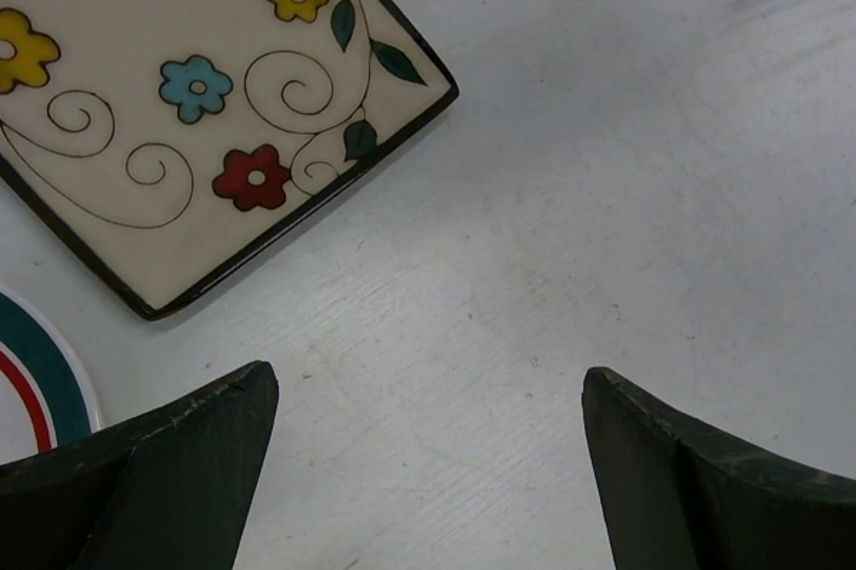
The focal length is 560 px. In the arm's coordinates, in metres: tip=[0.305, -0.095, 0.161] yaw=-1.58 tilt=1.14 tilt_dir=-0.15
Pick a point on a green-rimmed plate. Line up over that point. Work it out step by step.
Green-rimmed plate: at (49, 409)
Going straight down, the gripper lands at: (353, 413)
Gap right in the image: about -0.132 m
Gap up in the image: about -0.002 m
Image right, in the arm's axes = (cos(yaw), sin(yaw)) = (cos(-1.58), sin(-1.58)) = (-0.009, -1.000)
Image up, in the arm's axes = (-sin(yaw), cos(yaw)) = (1.000, -0.009)
Move = gap right * image right + gap up * image up = -0.132 * (-0.009, -1.000) + (-0.002) * (1.000, -0.009) = (-0.001, 0.132) m
Goal = tip + move = (0.305, -0.095) + (-0.001, 0.132) = (0.304, 0.037) m
Distance to move = sqrt((-0.001)^2 + 0.132^2) = 0.132 m
Lined up before the move (within 0.02 m)? 0.132 >= 0.02, so no
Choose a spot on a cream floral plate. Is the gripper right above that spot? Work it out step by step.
Cream floral plate: at (189, 109)
Going straight down, the gripper lands at: (353, 413)
Gap right in the image: about -0.092 m
Gap up in the image: about 0.150 m
Image right, in the arm's axes = (cos(yaw), sin(yaw)) = (cos(-1.58), sin(-1.58)) = (-0.009, -1.000)
Image up, in the arm's axes = (-sin(yaw), cos(yaw)) = (1.000, -0.009)
Move = gap right * image right + gap up * image up = -0.092 * (-0.009, -1.000) + 0.150 * (1.000, -0.009) = (0.151, 0.091) m
Goal = tip + move = (0.305, -0.095) + (0.151, 0.091) = (0.456, -0.004) m
Distance to move = sqrt(0.151^2 + 0.091^2) = 0.176 m
Lined up (within 0.02 m)? 0.176 >= 0.02, so no
